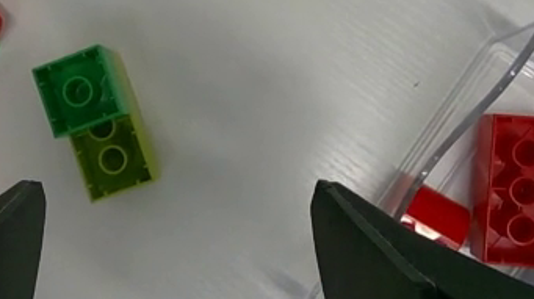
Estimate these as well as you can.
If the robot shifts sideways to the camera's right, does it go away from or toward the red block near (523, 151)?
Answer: toward
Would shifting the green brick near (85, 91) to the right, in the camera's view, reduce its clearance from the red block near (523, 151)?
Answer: yes
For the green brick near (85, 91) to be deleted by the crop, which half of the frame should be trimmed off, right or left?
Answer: left
